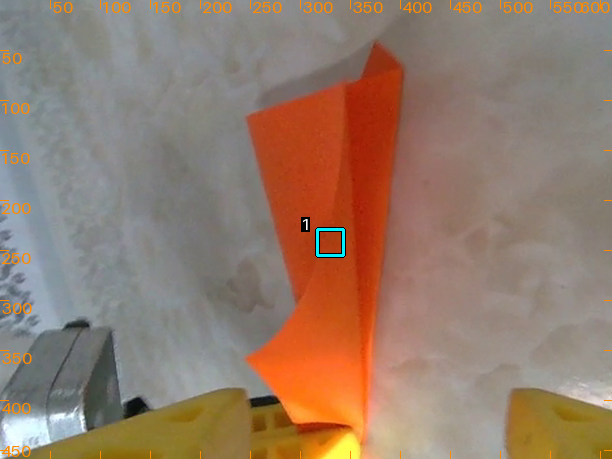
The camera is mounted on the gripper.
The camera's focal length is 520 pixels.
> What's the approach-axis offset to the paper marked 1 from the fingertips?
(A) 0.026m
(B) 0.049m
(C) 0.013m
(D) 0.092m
(D)
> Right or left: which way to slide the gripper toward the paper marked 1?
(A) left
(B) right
(A)
